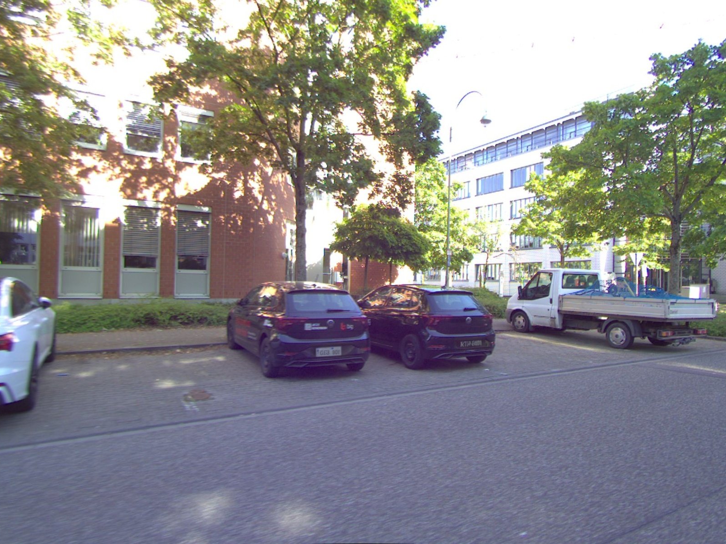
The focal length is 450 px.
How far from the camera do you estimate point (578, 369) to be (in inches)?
311

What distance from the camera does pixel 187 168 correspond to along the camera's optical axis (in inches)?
653

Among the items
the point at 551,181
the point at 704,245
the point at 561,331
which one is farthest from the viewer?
the point at 704,245

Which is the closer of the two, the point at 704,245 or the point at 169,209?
the point at 169,209

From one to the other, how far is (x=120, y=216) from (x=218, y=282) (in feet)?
13.1

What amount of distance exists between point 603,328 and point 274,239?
12677 mm

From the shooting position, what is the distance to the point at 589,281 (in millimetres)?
12543

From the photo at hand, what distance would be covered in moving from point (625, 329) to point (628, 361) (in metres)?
2.30

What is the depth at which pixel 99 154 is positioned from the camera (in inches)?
599

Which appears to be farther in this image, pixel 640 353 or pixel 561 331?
pixel 561 331

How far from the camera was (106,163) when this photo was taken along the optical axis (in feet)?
50.2

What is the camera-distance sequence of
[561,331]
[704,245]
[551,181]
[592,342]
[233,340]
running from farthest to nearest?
[704,245] > [551,181] > [561,331] > [592,342] > [233,340]

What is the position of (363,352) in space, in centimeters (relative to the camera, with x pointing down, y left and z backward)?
(125, -1, -717)

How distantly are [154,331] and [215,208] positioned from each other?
7801mm

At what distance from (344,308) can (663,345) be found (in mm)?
8652

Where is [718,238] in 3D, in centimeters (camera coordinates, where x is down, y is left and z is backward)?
(-216, -2355, -2937)

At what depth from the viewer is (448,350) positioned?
25.5 ft

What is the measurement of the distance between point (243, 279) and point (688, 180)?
19235 millimetres

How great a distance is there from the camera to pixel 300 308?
6714 mm

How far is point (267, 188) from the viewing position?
721 inches

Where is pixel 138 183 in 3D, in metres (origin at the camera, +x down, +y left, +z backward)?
(-2.98, 7.90, -15.81)

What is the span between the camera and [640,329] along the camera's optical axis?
10890 mm

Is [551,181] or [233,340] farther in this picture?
[551,181]
